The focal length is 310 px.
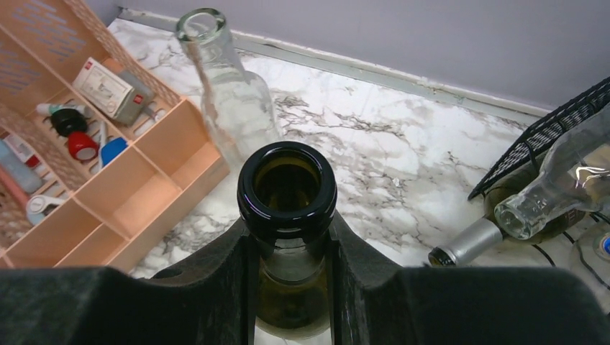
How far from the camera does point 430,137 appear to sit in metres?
0.421

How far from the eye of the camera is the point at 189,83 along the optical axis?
503 millimetres

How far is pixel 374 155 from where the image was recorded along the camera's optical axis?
16.40 inches

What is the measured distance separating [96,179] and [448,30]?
0.452 meters

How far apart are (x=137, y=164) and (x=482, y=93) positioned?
0.473m

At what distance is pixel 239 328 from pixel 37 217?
0.433 meters

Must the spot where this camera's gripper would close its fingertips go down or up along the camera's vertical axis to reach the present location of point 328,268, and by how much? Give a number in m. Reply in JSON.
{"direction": "down", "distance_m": 0.022}

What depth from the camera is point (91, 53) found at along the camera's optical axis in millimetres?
489

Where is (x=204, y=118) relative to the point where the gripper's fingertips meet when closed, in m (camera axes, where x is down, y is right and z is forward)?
(-0.061, -0.071, 0.082)

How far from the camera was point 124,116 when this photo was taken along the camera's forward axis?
448 millimetres

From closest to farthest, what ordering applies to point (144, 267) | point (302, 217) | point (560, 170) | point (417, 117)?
point (302, 217) < point (560, 170) < point (144, 267) < point (417, 117)

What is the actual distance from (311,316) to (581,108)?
28.3 cm

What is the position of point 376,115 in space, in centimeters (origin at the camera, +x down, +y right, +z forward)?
(-8.4, 9.9, 44.4)

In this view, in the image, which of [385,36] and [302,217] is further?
[385,36]

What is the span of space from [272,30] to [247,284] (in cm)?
49.8

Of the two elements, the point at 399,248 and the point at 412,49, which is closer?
the point at 399,248

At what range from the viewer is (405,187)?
0.392 meters

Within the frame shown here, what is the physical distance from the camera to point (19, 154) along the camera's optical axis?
1.463ft

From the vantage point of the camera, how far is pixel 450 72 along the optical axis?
446 mm

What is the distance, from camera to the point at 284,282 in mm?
138

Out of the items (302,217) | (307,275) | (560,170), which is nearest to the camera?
(302,217)

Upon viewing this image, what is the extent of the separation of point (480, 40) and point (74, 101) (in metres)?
0.587

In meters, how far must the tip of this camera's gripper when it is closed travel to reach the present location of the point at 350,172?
0.267

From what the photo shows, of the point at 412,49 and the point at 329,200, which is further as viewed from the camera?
the point at 412,49

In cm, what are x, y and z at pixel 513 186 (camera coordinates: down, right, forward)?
(1.2, 21.1, 31.6)

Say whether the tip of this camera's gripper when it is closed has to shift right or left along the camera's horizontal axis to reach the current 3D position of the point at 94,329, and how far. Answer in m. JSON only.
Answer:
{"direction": "left", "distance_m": 0.019}

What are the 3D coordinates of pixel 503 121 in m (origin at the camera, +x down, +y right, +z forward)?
(-0.073, 0.269, 0.422)
